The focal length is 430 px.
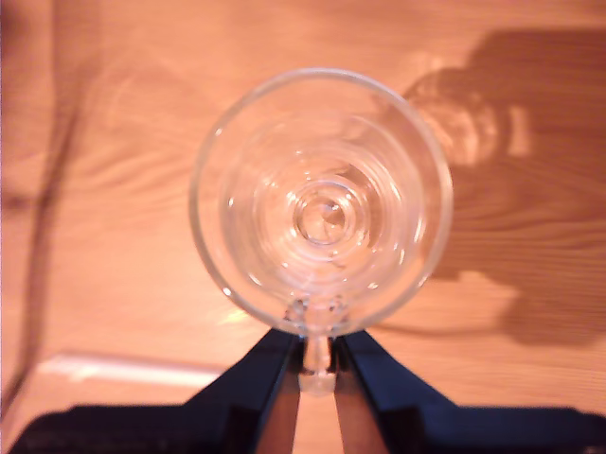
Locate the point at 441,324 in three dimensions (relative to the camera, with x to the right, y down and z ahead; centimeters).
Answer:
(7.7, 5.7, 25.2)

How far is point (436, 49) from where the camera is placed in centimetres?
25.1

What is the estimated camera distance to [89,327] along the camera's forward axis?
0.923ft

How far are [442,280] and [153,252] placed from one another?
0.179 m

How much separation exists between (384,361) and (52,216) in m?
0.267

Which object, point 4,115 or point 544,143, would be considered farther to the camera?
point 4,115

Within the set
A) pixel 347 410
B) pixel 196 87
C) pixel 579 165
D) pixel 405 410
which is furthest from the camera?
pixel 196 87

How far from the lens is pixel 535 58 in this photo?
24.4 cm

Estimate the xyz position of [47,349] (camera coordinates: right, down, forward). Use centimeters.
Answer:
(-17.2, 8.1, 28.5)

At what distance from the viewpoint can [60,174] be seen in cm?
28.2

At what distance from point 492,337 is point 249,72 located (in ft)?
0.700

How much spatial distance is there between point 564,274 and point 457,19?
158 millimetres

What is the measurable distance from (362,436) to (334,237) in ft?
0.236

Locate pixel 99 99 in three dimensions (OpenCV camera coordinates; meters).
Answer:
(-0.134, -0.082, 0.278)

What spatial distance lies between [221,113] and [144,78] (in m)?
0.055

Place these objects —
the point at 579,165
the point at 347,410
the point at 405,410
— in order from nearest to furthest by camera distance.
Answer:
the point at 405,410 < the point at 347,410 < the point at 579,165

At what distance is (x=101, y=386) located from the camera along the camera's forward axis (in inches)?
11.06

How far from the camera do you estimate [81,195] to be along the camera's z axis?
281mm

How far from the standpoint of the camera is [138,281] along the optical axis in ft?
0.907

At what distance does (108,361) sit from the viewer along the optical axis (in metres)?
0.279

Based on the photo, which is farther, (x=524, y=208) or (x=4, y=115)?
(x=4, y=115)

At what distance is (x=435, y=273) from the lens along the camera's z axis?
0.252 metres

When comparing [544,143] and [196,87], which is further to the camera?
[196,87]
